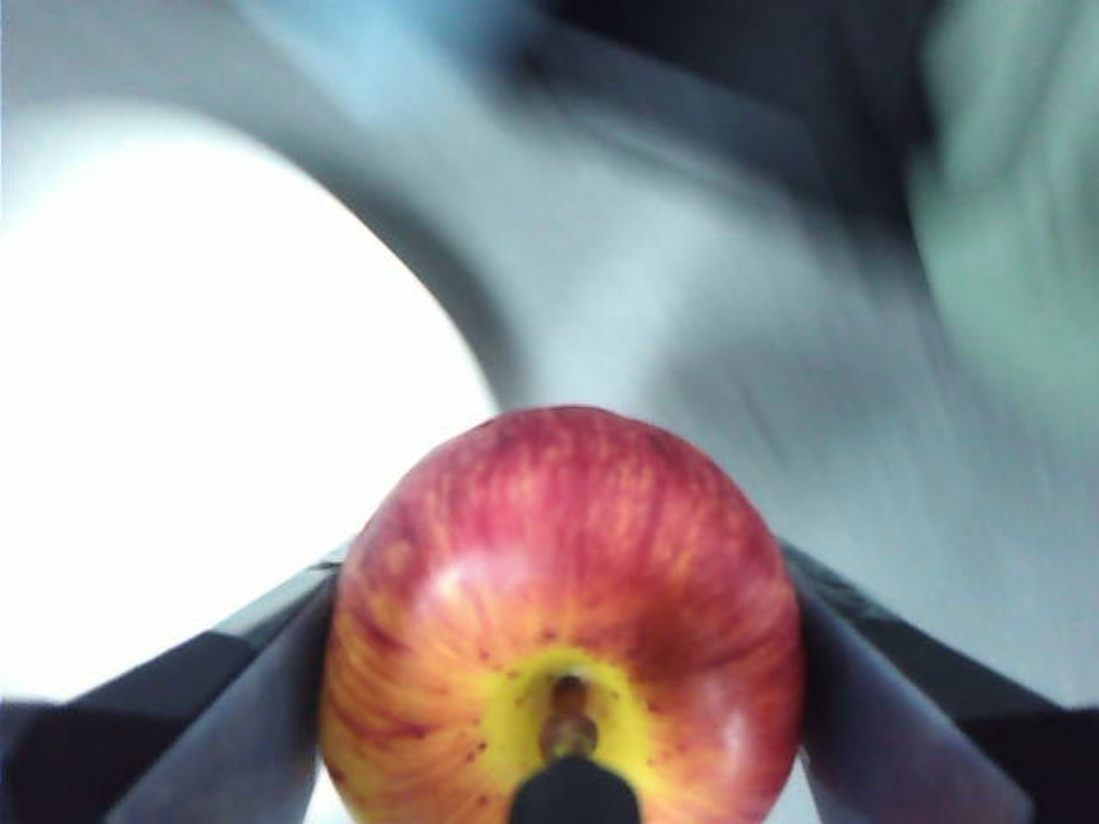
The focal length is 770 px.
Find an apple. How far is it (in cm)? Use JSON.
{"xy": [567, 587], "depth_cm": 9.0}
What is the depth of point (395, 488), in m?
0.11
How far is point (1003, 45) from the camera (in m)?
0.20
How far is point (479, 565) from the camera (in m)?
0.09
